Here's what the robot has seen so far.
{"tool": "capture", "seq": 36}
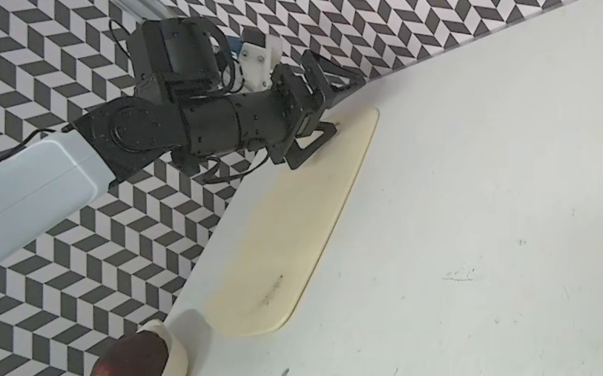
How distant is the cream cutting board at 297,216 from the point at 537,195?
11 inches
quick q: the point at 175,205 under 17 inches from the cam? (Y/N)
N
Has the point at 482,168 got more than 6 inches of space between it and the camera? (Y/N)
Y
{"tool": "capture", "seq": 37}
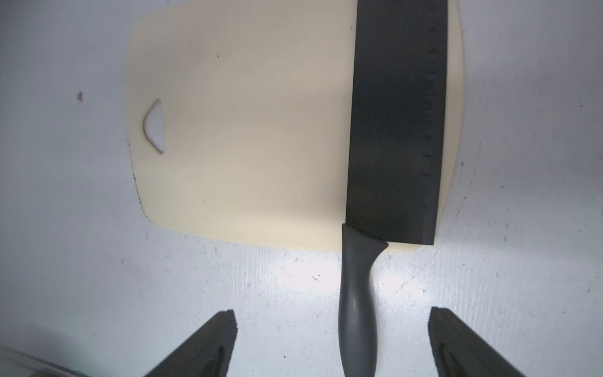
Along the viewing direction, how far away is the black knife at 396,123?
6 inches
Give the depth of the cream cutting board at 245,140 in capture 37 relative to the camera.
7 inches
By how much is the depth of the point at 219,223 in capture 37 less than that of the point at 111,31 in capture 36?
25 inches
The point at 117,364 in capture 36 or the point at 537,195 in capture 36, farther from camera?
the point at 117,364 in capture 36
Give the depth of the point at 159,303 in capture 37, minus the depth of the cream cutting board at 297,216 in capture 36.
-13 inches
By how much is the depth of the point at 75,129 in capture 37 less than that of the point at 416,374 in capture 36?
4 inches
